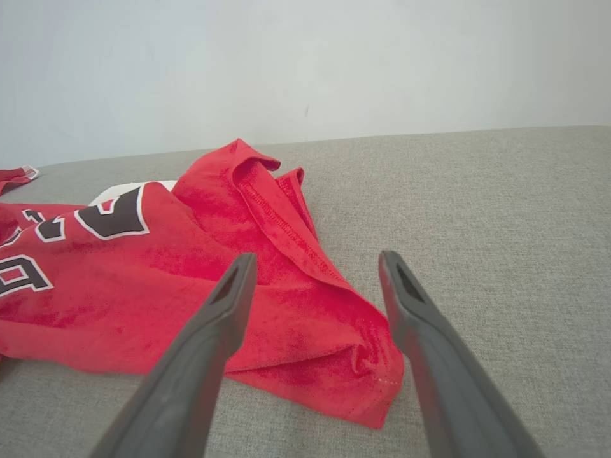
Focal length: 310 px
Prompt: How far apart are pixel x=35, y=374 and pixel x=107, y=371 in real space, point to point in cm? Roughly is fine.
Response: 6 cm.

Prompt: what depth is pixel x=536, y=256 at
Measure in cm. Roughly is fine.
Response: 20 cm.

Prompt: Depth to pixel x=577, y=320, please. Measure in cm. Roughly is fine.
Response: 16 cm.

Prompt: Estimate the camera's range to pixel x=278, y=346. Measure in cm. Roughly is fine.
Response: 17 cm.

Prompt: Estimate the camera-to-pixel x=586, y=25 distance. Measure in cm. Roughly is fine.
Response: 43 cm.

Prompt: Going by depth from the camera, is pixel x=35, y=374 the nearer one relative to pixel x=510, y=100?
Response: Yes.

